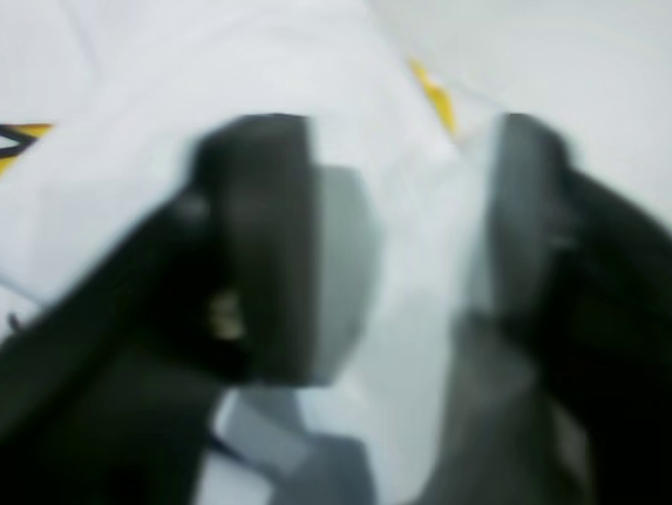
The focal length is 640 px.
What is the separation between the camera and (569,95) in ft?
0.508

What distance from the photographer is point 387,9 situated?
0.173 m

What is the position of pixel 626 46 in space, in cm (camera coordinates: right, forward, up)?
(7.3, 15.0, 5.2)

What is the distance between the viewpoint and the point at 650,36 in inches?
5.81

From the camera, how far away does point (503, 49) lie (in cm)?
16.1

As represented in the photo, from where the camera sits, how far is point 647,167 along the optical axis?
0.148 m

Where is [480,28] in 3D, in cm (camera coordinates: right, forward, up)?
(3.8, 16.3, 6.0)

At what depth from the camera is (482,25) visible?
6.42 inches

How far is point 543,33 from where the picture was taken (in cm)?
15.7

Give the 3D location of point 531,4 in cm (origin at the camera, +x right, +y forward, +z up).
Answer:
(5.1, 15.9, 6.5)

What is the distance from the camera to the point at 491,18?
0.162 metres

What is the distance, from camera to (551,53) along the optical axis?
0.156 m
